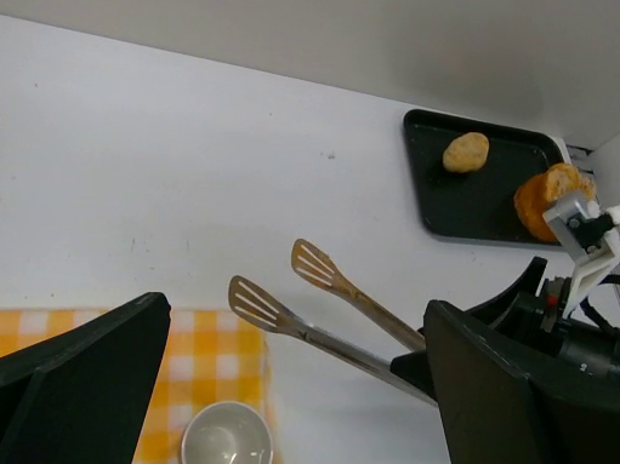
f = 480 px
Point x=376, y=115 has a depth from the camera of 80 centimetres.
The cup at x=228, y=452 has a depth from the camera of 46 centimetres.
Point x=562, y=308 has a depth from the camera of 30 centimetres.
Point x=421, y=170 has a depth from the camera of 77 centimetres.
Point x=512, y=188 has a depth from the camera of 84 centimetres.
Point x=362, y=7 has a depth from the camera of 67 centimetres.
